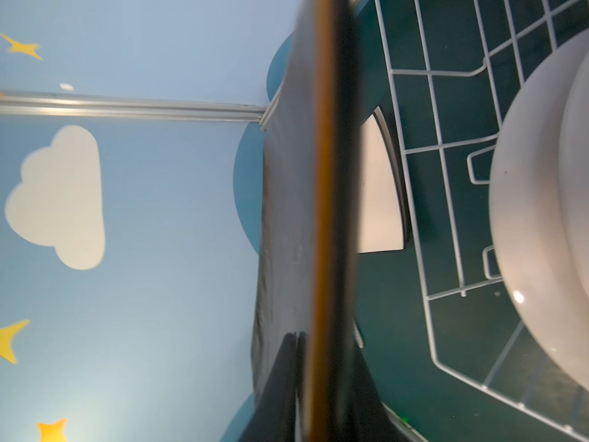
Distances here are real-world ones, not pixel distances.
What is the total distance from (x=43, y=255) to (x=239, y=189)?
443 mm

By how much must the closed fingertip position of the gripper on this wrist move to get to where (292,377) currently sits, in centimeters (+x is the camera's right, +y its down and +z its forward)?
(-0.6, -0.2, -2.4)

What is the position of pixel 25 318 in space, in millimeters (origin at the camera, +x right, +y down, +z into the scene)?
(-556, 187, 573)

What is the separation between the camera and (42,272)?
584 millimetres

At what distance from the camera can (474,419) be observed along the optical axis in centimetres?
34.6

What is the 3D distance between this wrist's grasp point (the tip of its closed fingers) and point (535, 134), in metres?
0.13

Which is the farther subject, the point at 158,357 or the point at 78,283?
the point at 158,357

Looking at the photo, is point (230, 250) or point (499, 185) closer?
point (499, 185)

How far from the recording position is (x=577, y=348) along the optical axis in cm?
10.3

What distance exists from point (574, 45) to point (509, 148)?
2.14 inches

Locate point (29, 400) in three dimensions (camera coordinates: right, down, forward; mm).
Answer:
(-533, 338, 572)

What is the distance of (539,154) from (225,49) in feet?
1.85

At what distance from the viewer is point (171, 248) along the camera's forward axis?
67.4 cm

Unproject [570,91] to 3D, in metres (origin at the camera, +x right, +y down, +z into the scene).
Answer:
(0.117, -0.051, 0.092)

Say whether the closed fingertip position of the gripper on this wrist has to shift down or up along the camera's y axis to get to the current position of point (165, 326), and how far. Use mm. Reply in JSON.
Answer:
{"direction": "down", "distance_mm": 199}

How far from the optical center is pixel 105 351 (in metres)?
0.62

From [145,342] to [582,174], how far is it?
782mm

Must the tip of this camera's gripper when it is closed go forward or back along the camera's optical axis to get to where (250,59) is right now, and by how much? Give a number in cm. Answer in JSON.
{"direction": "forward", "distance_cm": 43.9}

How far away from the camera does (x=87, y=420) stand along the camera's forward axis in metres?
0.60

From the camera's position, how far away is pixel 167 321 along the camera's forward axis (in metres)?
0.66

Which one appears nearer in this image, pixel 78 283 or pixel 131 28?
pixel 131 28

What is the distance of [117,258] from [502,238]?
2.423 ft

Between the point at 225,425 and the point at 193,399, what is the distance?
0.11 m

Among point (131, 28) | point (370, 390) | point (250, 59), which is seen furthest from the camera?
point (250, 59)

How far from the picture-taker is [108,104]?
61.8 centimetres

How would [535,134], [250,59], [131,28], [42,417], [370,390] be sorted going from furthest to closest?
1. [42,417]
2. [250,59]
3. [131,28]
4. [535,134]
5. [370,390]

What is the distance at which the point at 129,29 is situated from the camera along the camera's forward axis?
16.77 inches
